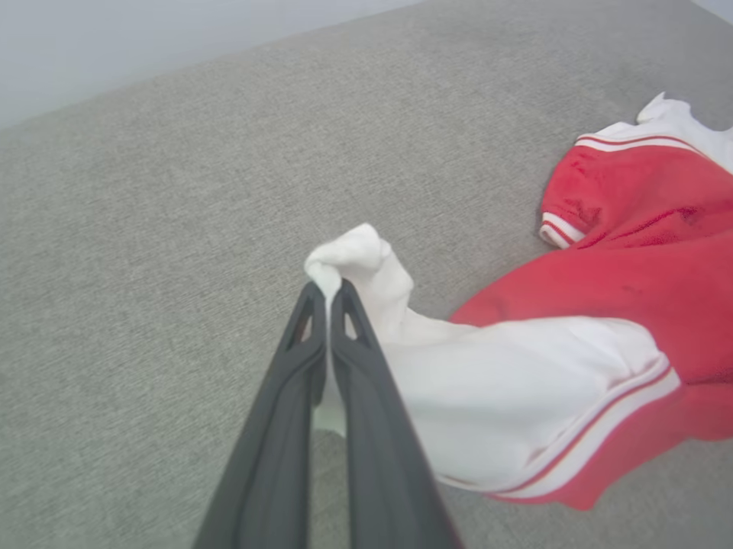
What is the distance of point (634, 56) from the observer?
1.112 ft

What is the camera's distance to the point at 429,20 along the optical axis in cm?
34.8

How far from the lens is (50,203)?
22.0 cm

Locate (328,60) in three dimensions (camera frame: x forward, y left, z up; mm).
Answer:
(309, 32, 182)

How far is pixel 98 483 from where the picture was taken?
0.15 m

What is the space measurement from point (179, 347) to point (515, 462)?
0.15 m

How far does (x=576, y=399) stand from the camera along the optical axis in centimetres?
13.3

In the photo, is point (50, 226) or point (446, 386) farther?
point (50, 226)

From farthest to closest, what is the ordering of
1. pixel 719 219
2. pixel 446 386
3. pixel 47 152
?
pixel 47 152, pixel 719 219, pixel 446 386

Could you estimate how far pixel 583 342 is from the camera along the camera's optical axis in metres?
0.14

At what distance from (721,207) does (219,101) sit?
0.33m

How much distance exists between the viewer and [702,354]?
0.17 metres

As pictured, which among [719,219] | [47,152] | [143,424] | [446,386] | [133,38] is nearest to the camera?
[446,386]

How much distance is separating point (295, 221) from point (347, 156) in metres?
0.06

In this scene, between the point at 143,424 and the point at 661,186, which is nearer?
the point at 143,424

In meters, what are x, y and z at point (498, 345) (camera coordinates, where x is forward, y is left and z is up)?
(0.129, -0.044, -0.024)

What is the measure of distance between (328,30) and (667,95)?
0.30 meters

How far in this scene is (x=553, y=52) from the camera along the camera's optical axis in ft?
1.08

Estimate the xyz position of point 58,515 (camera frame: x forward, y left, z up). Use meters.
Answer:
(0.147, 0.130, -0.103)

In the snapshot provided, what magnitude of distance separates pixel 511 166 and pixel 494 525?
0.21 meters

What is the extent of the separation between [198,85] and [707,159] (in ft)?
1.16

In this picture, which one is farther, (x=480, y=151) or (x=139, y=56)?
(x=139, y=56)

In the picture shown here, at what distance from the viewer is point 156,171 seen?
0.772ft
